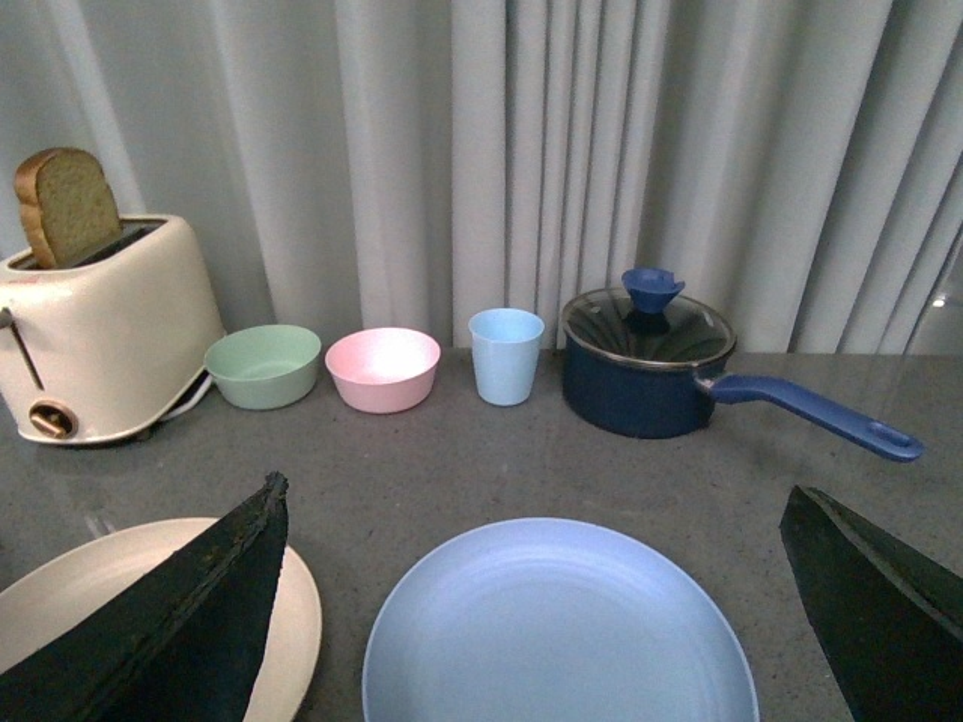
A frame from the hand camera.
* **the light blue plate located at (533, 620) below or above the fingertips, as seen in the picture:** below
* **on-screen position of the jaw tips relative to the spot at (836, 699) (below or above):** above
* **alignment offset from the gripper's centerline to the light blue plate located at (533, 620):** 2.5 cm to the right and 27.2 cm down
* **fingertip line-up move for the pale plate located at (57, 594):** 28.6 cm to the left and 25.3 cm down
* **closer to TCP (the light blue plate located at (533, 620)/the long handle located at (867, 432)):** the light blue plate
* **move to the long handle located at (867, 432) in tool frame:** 27.1 cm to the right, 18.6 cm down and 27.5 cm forward
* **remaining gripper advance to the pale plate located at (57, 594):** 18.5 cm
